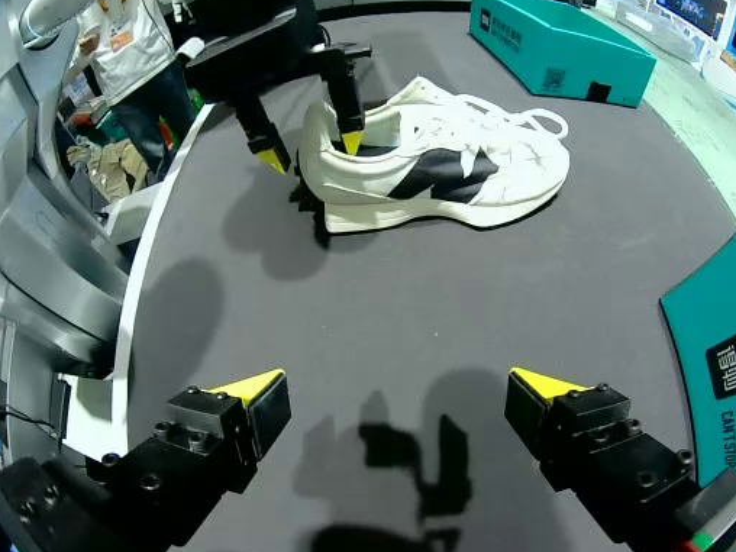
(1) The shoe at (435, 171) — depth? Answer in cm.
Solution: 25.4
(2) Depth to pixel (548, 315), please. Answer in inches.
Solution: 9.6
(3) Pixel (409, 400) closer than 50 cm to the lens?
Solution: Yep
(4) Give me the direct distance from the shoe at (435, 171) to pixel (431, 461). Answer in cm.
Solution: 24.3
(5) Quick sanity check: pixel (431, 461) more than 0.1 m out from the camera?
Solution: Yep
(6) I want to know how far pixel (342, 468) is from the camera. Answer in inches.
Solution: 8.3
